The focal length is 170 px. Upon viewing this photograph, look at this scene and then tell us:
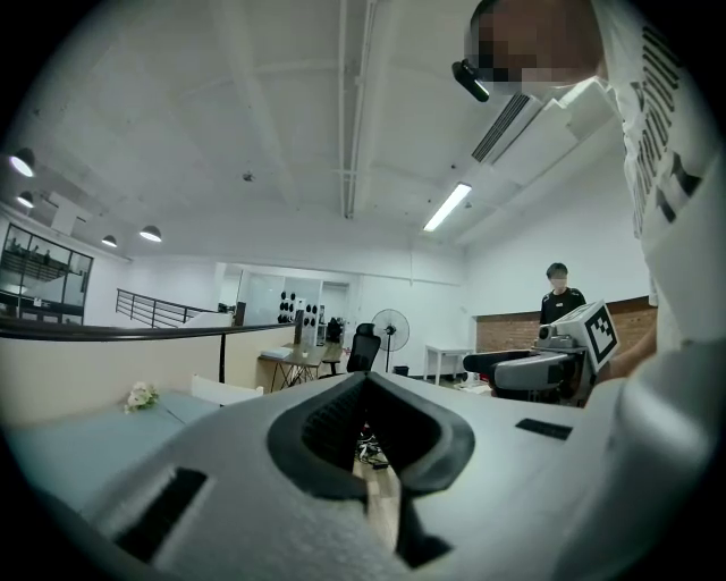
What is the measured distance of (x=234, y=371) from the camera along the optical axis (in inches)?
42.69

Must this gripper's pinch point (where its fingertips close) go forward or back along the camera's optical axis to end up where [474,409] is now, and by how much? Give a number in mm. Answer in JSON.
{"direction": "back", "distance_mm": 59}

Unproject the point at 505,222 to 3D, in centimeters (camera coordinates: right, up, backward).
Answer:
(292.5, 132.2, -275.3)

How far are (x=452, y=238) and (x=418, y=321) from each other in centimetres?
227.4

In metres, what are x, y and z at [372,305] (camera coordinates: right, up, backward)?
(0.235, -0.390, -3.651)

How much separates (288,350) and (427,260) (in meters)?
3.388

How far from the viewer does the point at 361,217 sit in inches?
148.68

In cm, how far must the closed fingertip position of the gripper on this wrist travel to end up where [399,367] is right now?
344.9

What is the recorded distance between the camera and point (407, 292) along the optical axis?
3722mm

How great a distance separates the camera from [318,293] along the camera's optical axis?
5404 mm

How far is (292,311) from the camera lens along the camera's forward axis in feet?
17.020

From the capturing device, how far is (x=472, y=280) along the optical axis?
12.010 feet

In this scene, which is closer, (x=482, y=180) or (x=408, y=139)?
(x=408, y=139)

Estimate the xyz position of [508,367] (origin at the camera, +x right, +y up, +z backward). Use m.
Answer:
(0.142, -0.077, -0.126)

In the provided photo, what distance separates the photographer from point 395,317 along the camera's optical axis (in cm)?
340.3

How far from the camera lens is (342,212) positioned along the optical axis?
359.7 cm

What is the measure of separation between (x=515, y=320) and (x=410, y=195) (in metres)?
3.095

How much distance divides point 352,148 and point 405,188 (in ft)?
4.033

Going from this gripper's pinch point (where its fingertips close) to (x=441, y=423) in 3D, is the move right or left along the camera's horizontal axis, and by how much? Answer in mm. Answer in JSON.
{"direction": "right", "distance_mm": 20}

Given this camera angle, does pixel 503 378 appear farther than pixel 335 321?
No

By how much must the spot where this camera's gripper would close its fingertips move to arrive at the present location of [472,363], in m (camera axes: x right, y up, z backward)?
(0.152, -0.057, -0.100)

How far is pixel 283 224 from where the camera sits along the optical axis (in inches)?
141.23

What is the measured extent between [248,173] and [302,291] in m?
3.903

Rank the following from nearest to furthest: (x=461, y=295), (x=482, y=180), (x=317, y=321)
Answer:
1. (x=482, y=180)
2. (x=461, y=295)
3. (x=317, y=321)

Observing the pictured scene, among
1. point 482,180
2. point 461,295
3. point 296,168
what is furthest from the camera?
point 461,295

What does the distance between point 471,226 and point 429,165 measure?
1.848 metres

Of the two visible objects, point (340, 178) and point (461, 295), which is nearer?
point (340, 178)
